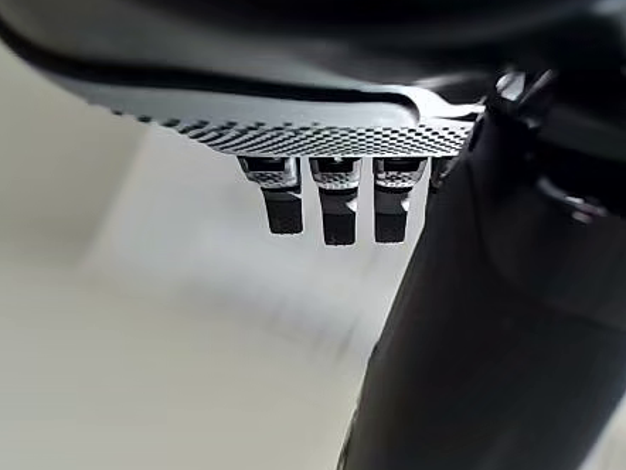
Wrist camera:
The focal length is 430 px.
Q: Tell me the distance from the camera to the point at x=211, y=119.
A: Looks like 77 mm.
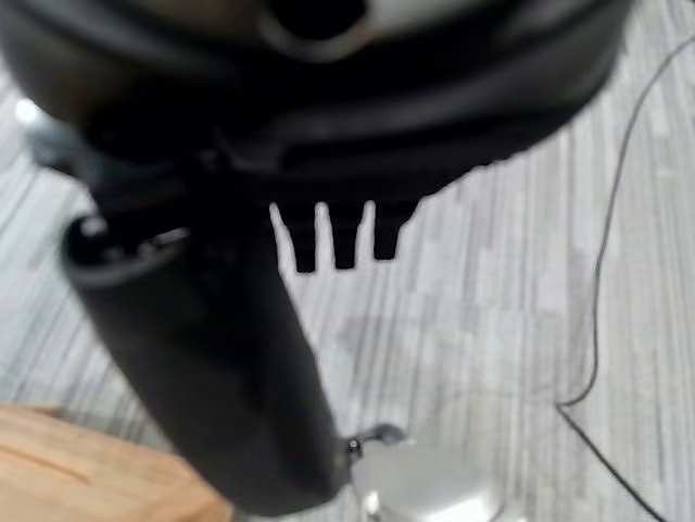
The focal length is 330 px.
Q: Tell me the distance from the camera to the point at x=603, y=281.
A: Looks like 724 mm.
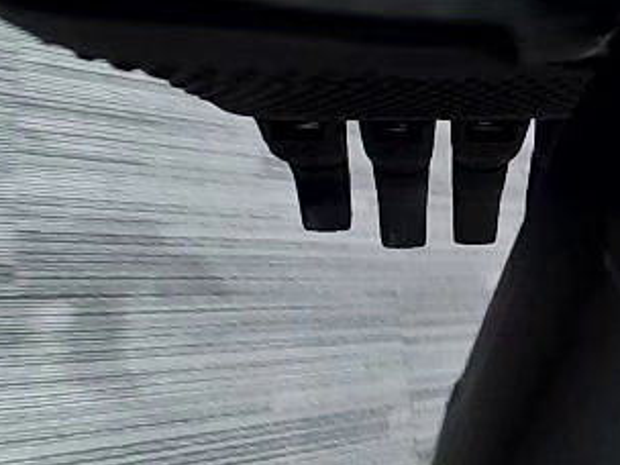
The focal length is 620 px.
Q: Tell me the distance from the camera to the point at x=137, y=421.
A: Looks like 643 mm.
